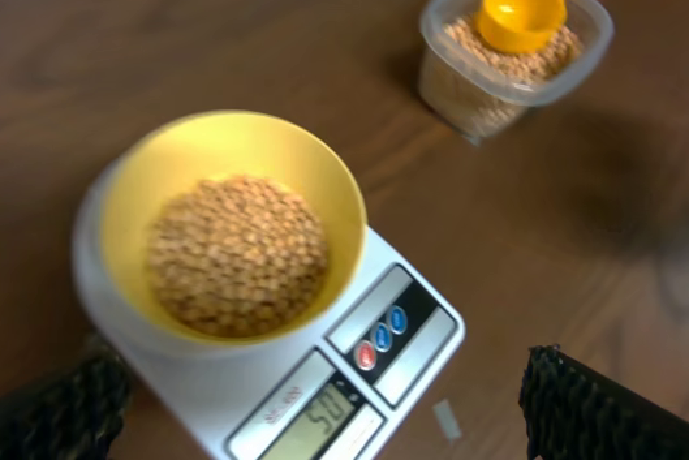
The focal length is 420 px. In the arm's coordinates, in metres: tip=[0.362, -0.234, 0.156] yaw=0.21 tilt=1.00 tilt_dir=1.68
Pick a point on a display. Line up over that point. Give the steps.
Display: at (319, 421)
Where the gripper would land: (285, 429)
Error right in the picture ≈ 0.017 m
Error up in the picture ≈ 0.004 m
Picture right, in the arm's axes = (cos(yaw), sin(yaw)) = (cos(0.21), sin(0.21)) = (0.978, 0.208)
Picture up, in the arm's axes = (-sin(yaw), cos(yaw)) = (-0.208, 0.978)
Move = error right × picture right + error up × picture up = 0.017 × (0.978, 0.208) + 0.004 × (-0.208, 0.978) = (0.016, 0.007) m
Goal = tip + move = (0.362, -0.234) + (0.016, 0.007) = (0.378, -0.227) m
Distance to move = √(0.016² + 0.007²) = 0.017 m
Lined up before the move (within 0.02 m)? 0.017 < 0.02, so yes
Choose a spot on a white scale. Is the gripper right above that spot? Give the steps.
White scale: at (310, 395)
Where the gripper would land: (285, 429)
Error right in the picture ≈ 0.012 m
Error up in the picture ≈ 0.016 m
Picture right, in the arm's axes = (cos(yaw), sin(yaw)) = (cos(0.21), sin(0.21)) = (0.978, 0.208)
Picture up, in the arm's axes = (-sin(yaw), cos(yaw)) = (-0.208, 0.978)
Move = error right × picture right + error up × picture up = 0.012 × (0.978, 0.208) + 0.016 × (-0.208, 0.978) = (0.008, 0.018) m
Goal = tip + move = (0.362, -0.234) + (0.008, 0.018) = (0.370, -0.216) m
Distance to move = √(0.008² + 0.018²) = 0.01970 m
Lined up (within 0.02 m)? 0.01970 < 0.02, so yes
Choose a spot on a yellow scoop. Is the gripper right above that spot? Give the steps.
Yellow scoop: at (522, 16)
Where the gripper would land: (285, 429)
Error right in the picture ≈ 0.175 m
Error up in the picture ≈ 0.307 m
Picture right, in the arm's axes = (cos(yaw), sin(yaw)) = (cos(0.21), sin(0.21)) = (0.978, 0.208)
Picture up, in the arm's axes = (-sin(yaw), cos(yaw)) = (-0.208, 0.978)
Move = error right × picture right + error up × picture up = 0.175 × (0.978, 0.208) + 0.307 × (-0.208, 0.978) = (0.107, 0.337) m
Goal = tip + move = (0.362, -0.234) + (0.107, 0.337) = (0.469, 0.103) m
Distance to move = √(0.107² + 0.337²) = 0.354 m
Lined up (within 0.02 m)? 0.354 ≥ 0.02, so no
